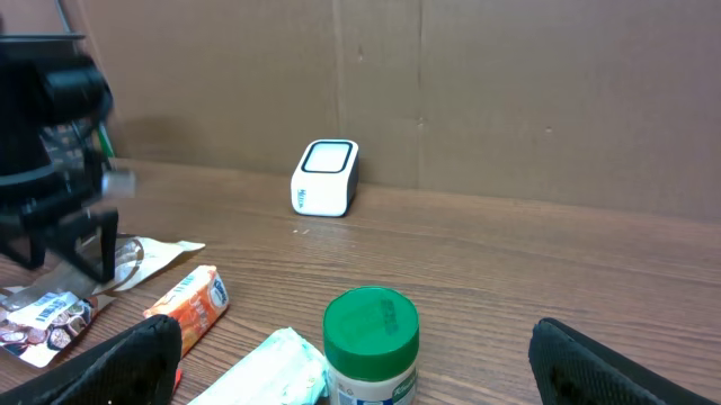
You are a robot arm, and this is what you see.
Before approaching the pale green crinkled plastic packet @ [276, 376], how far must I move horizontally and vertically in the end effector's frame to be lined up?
To line the gripper up with the pale green crinkled plastic packet @ [276, 376] in its own frame, it should move 2.4 in left and 6.2 in down.
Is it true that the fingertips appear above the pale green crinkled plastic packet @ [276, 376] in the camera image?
Yes.
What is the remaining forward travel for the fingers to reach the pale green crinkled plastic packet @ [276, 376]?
The pale green crinkled plastic packet @ [276, 376]: 4.6 in.
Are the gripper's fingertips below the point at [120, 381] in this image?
No.
